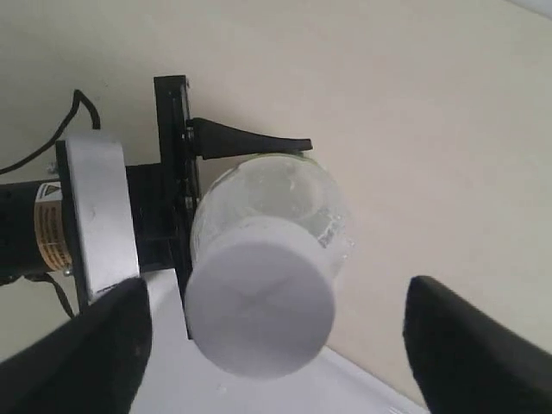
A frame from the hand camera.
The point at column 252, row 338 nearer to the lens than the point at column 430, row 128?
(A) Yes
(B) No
A

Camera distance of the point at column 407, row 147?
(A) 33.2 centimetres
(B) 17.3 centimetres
A

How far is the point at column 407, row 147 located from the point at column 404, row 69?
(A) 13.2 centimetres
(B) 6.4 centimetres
B

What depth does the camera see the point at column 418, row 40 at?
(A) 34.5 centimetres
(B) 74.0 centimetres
A

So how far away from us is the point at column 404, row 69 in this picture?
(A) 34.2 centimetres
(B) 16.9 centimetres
A

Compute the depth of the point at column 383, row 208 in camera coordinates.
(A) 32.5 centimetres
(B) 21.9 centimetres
A

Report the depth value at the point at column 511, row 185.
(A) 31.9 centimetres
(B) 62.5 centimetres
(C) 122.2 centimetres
A

